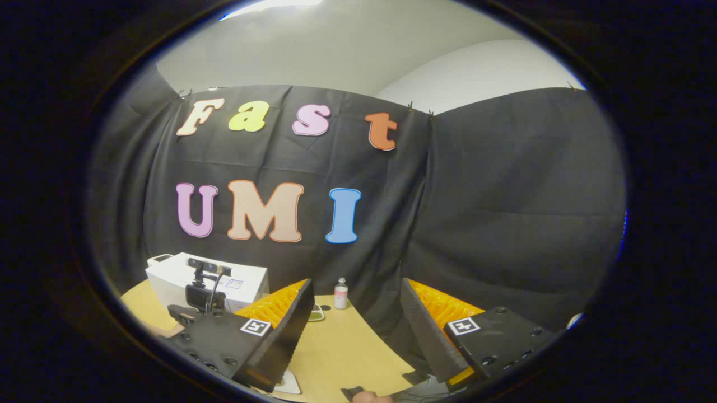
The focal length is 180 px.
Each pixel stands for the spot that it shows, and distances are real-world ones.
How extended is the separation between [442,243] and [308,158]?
0.810 metres

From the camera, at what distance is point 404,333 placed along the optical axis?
918 millimetres

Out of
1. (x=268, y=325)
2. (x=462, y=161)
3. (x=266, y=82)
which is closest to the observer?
(x=268, y=325)

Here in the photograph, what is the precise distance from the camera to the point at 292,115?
0.803m

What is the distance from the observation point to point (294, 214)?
2.650ft

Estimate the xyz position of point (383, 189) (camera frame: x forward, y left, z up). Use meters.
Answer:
(0.968, -0.134, 0.097)

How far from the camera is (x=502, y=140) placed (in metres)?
0.574

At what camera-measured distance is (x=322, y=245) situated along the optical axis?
85.8 centimetres

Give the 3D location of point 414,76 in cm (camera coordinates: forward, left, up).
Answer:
(139.0, -58.7, 156.6)

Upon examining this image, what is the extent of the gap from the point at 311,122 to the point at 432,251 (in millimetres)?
989

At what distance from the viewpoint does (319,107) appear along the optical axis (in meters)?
0.841

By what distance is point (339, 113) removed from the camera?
2.913 feet

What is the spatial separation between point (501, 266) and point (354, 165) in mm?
868

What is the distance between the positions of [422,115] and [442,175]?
527 mm

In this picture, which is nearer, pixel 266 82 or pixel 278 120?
pixel 278 120

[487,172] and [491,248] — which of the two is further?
[487,172]

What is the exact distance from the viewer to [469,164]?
0.740m

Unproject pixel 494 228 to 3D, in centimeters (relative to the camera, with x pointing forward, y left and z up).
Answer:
(57.9, -55.0, -10.8)

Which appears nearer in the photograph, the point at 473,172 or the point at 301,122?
the point at 473,172

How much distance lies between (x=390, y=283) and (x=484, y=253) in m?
0.628

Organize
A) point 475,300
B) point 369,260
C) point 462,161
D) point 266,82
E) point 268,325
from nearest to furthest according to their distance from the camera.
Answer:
point 268,325, point 475,300, point 462,161, point 369,260, point 266,82

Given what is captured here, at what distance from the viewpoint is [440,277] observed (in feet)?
2.499

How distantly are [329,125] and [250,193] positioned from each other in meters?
0.568
